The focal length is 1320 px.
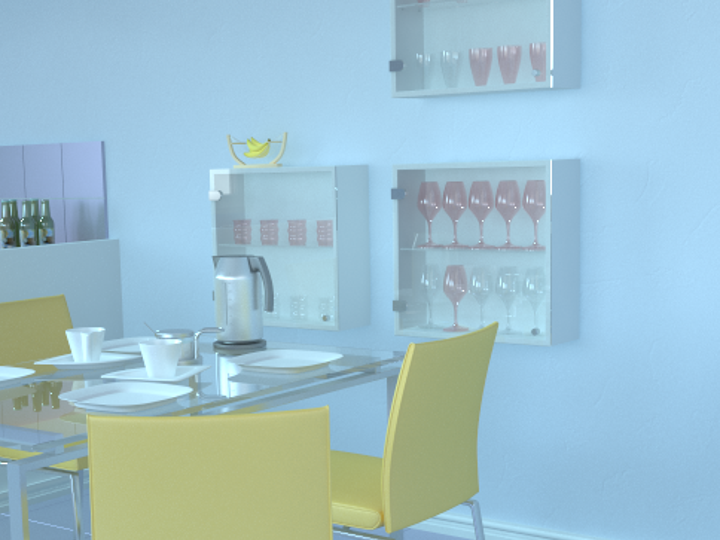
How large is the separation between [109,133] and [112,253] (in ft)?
1.29

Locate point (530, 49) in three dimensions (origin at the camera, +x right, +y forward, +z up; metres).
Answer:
(0.40, 3.25, 0.52)

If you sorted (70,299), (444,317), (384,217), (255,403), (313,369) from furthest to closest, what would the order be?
(70,299)
(384,217)
(444,317)
(313,369)
(255,403)

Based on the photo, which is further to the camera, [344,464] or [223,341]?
[223,341]

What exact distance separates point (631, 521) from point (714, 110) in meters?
1.02

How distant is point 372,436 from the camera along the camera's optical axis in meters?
3.79

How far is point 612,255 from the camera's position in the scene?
3340mm

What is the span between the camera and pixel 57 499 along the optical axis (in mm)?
4069

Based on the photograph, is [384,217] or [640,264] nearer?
[640,264]

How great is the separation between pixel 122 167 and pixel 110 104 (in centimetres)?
21

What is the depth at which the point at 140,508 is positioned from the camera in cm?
186

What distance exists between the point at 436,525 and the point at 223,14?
163 centimetres

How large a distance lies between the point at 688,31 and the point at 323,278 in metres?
1.12

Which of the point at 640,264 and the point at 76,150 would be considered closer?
the point at 640,264

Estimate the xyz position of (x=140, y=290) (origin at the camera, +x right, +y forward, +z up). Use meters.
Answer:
(-0.72, 4.28, -0.07)

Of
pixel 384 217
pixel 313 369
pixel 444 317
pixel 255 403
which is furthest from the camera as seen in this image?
pixel 384 217

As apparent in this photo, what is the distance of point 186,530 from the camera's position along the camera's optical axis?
6.15 ft

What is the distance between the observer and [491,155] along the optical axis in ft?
11.5

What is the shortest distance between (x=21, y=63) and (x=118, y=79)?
48cm

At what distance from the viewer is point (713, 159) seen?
10.4 feet

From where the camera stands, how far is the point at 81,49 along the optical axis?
4.34m

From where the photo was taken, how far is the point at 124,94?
13.9 ft

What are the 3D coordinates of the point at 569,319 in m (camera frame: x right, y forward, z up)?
(0.51, 3.35, -0.12)
